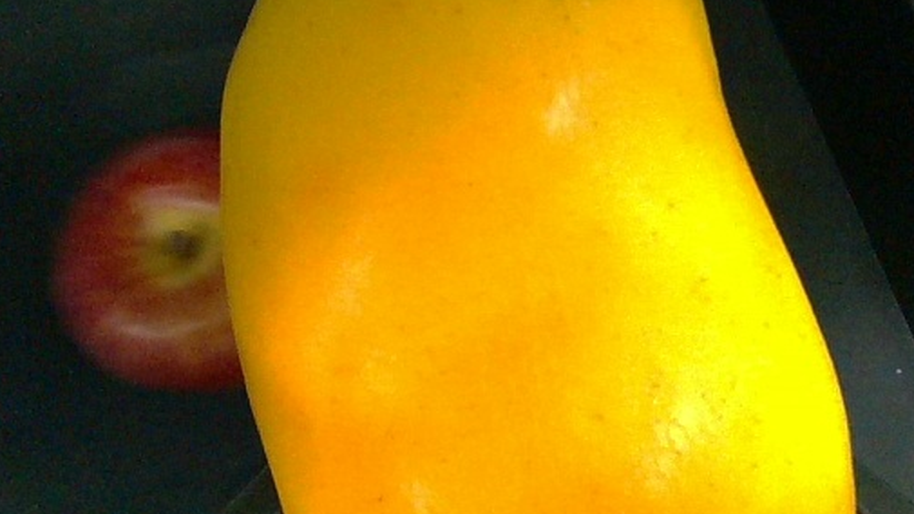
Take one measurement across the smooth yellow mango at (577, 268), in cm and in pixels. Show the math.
Real span: about 5.3 cm
Edge pixels: (245, 370), (768, 210)
Apparent span = sqrt((768 - 245)^2 + (370 - 210)^2) = 547 px
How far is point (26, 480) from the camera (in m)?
0.24
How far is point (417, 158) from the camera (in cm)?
6.4
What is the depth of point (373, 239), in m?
0.06
